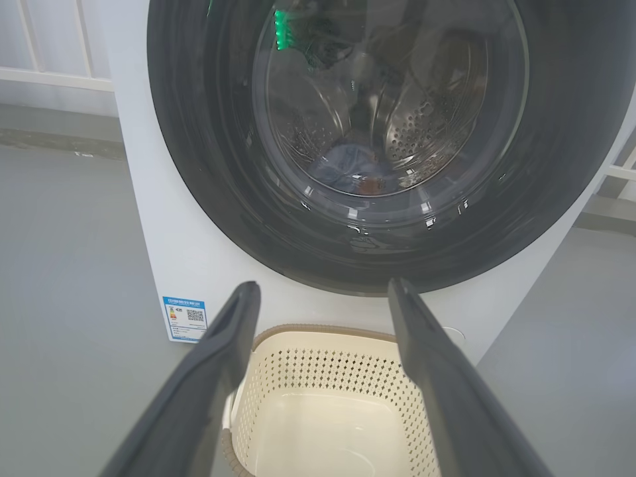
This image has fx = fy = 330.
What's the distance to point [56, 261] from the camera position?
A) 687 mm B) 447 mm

A)

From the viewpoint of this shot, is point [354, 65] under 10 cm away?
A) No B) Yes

A)

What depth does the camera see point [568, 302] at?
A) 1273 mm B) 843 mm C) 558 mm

B)

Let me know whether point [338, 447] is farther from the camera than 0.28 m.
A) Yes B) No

A)

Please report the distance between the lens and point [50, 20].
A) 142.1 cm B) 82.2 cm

B)

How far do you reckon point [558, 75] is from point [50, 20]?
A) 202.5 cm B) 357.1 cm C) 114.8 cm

C)

